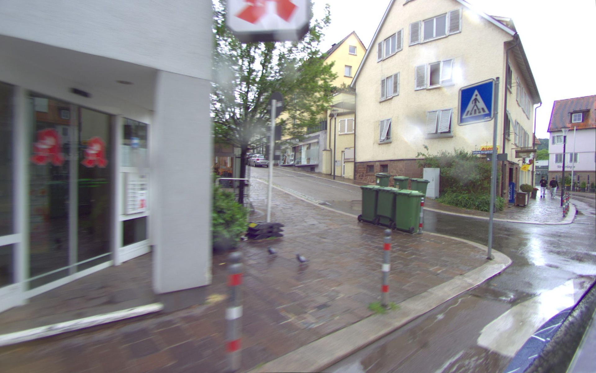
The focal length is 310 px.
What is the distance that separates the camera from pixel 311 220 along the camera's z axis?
889cm

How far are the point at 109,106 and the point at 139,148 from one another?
46.1ft

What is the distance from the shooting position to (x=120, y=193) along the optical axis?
4467 millimetres

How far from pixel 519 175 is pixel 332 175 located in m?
12.9

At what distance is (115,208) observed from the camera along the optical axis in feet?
14.5

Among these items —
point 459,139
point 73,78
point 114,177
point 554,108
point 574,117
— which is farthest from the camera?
point 554,108

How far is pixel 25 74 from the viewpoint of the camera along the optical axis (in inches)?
121

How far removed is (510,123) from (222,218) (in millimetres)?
17560

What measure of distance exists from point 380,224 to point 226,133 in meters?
4.98

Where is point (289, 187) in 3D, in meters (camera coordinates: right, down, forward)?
(-0.22, 0.26, 16.79)

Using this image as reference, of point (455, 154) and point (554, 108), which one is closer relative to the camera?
point (455, 154)

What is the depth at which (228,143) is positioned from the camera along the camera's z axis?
8.75 meters

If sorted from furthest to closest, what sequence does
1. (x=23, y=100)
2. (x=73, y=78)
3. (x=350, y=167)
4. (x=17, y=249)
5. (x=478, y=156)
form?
(x=350, y=167), (x=478, y=156), (x=17, y=249), (x=73, y=78), (x=23, y=100)

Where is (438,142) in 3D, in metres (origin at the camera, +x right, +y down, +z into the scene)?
(8.04, -2.17, 17.16)

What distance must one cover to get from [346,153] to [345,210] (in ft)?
46.1

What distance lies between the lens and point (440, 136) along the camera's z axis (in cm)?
1707

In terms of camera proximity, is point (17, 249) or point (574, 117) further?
point (574, 117)

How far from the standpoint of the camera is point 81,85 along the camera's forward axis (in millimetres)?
3745

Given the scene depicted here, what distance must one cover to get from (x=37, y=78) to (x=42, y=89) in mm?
108

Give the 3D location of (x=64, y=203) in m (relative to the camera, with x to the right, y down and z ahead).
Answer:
(-5.88, 0.49, 7.88)

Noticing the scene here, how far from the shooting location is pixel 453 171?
47.6ft

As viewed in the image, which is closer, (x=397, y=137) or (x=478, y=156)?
(x=478, y=156)

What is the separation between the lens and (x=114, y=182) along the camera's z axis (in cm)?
437
